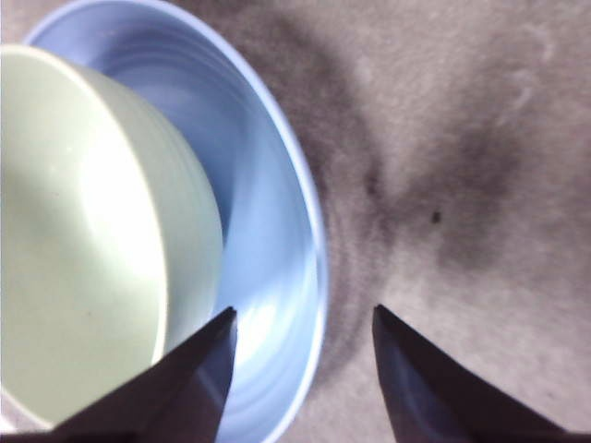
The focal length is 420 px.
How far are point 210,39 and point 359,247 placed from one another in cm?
8.6

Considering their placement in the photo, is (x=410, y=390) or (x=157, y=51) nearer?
(x=410, y=390)

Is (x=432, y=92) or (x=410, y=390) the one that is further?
(x=432, y=92)

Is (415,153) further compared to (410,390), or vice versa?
(415,153)

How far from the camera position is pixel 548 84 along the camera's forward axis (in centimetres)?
11.6

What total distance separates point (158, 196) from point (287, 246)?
0.060 metres

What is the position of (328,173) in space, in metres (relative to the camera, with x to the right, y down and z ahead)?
(0.009, -0.017, 0.151)

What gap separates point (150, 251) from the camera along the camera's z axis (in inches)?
7.34

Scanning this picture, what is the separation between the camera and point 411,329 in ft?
0.341

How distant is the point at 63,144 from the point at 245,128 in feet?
0.272

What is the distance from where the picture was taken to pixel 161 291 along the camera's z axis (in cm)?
11.2

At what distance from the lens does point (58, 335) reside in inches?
7.09

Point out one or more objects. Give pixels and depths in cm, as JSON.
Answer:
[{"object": "bowl", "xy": [84, 232], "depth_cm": 19.5}]

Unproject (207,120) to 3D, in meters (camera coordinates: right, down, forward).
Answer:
(-0.039, -0.041, 0.169)

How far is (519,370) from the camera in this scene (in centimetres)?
13.1

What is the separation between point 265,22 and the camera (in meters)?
0.153

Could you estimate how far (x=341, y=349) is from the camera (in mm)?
160

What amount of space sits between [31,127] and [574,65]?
0.191 m
